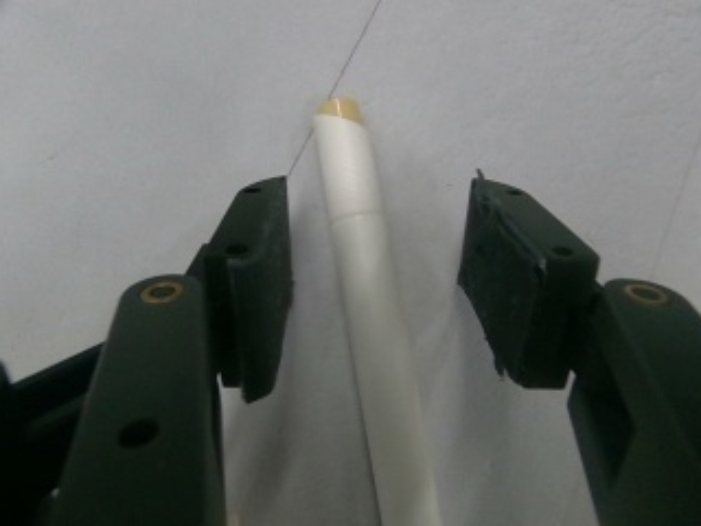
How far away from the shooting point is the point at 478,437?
11.0 cm

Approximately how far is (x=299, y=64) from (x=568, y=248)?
0.082 meters

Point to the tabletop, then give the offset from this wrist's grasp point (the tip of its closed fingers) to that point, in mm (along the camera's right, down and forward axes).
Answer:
[649, 132], offset (75, -30, 17)

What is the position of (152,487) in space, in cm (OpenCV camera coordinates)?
(-1.9, 2.2, 4.5)

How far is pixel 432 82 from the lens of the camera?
4.85 inches

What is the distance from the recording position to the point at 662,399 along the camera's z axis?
0.056m

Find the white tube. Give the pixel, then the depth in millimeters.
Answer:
(375,329), 107 millimeters

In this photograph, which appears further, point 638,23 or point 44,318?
point 638,23

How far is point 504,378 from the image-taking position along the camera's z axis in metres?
0.112

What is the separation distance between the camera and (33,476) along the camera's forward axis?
61 millimetres

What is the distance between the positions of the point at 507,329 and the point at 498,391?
0.032m

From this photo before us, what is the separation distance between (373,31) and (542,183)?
59 mm

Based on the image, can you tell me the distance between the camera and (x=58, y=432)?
63mm

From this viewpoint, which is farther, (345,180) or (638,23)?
(638,23)

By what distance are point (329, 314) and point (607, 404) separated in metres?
0.060

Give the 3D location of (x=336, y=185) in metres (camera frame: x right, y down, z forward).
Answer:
(-0.003, -0.018, 0.109)

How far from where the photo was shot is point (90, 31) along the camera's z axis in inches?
4.70

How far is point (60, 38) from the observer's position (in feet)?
0.389
